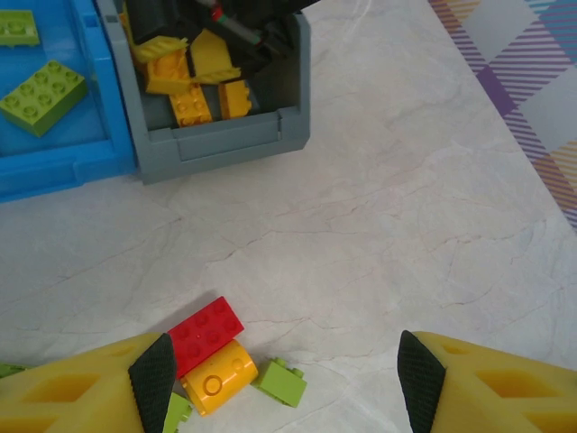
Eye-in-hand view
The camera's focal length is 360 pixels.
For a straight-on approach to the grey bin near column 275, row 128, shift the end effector 0.7 cm to the left and 0.6 cm up.
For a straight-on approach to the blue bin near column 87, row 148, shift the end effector 14.1 cm to the left and 0.7 cm up.
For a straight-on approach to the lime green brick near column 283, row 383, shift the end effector 0.0 cm to the left and 14.7 cm down.
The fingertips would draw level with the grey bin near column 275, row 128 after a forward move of 24.4 cm.
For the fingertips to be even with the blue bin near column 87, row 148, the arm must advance 18.0 cm.
